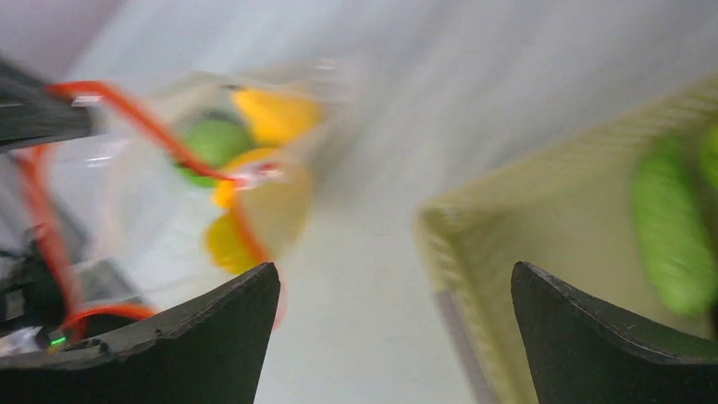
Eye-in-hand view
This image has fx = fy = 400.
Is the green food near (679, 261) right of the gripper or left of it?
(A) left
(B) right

(B)

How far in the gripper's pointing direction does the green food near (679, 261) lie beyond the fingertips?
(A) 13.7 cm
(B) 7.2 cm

(B)

